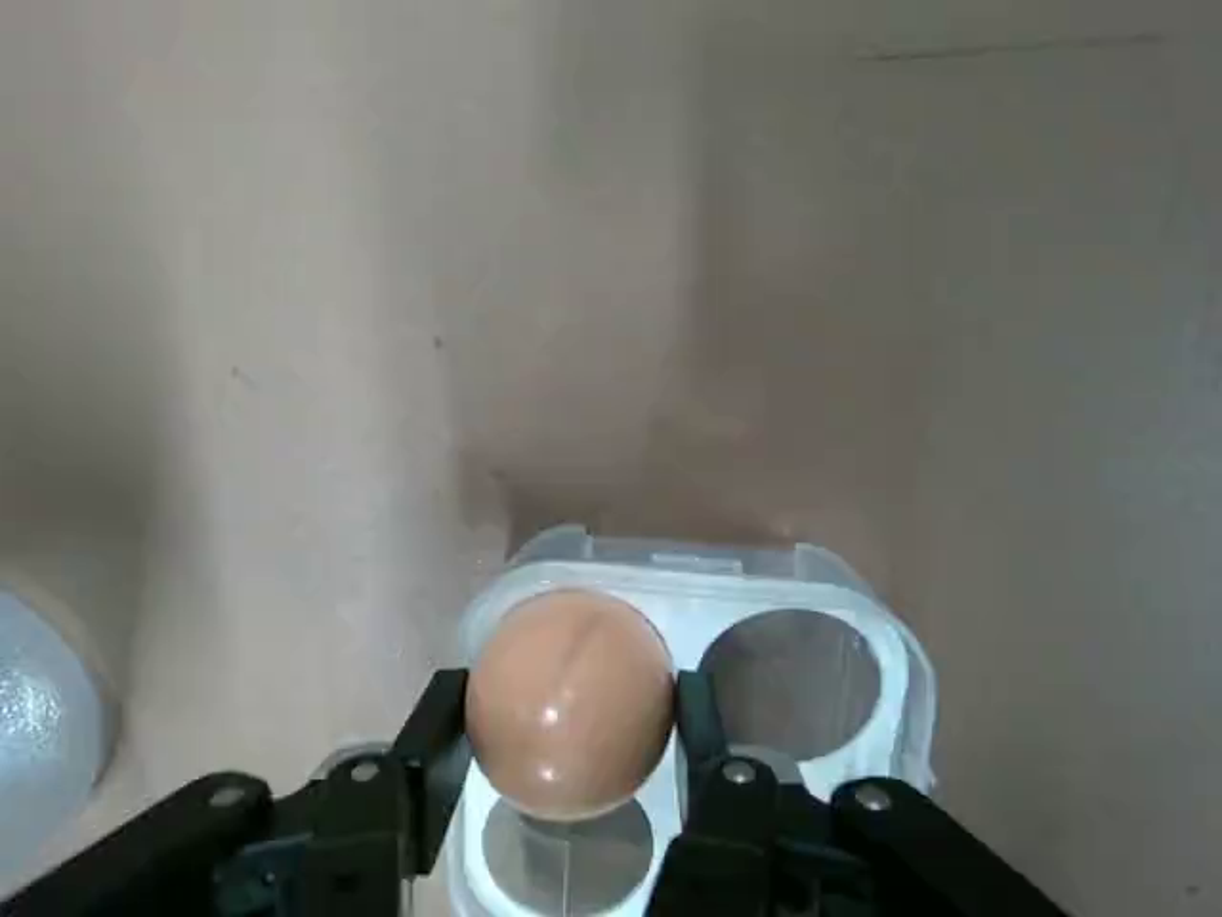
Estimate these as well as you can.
Please work out how wide the brown egg is. No need to be exact. Answer: around 38 mm
distance from camera to the brown egg? No need to be exact. Answer: around 129 mm
